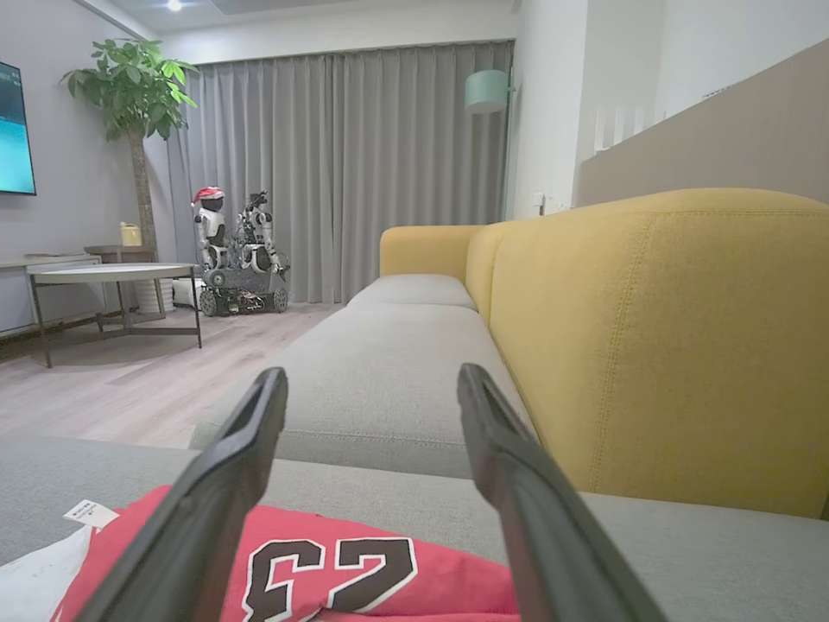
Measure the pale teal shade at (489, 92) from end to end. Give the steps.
True size ≈ 28.2 cm
Opposite edges: (465, 92), (508, 92)
Size in the image = 508 - 465 = 43 px
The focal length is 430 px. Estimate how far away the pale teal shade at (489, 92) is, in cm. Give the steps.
Depth = focal length * true size / size in the image = 430 * 28.2 / 43 = 282.0 cm
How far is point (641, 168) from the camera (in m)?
1.12
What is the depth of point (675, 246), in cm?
46.2
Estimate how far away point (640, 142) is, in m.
1.12
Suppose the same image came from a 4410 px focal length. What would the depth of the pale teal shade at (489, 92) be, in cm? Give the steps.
Depth = focal length * true size / size in the image = 4410 * 28.2 / 43 = 2892.1 cm
